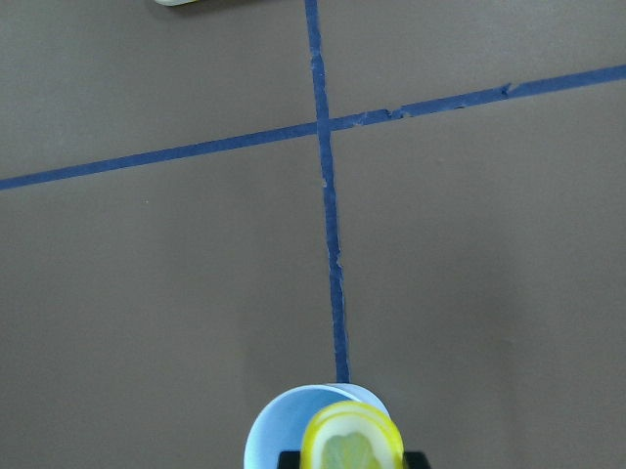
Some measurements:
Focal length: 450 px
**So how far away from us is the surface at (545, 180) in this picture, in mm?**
The camera is 294 millimeters from the surface at (545, 180).

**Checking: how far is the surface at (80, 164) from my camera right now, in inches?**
Roughly 15.5 inches from the viewpoint.

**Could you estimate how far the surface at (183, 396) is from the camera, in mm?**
That's 331 millimeters.

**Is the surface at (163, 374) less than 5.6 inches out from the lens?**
No

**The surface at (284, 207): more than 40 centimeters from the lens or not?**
No

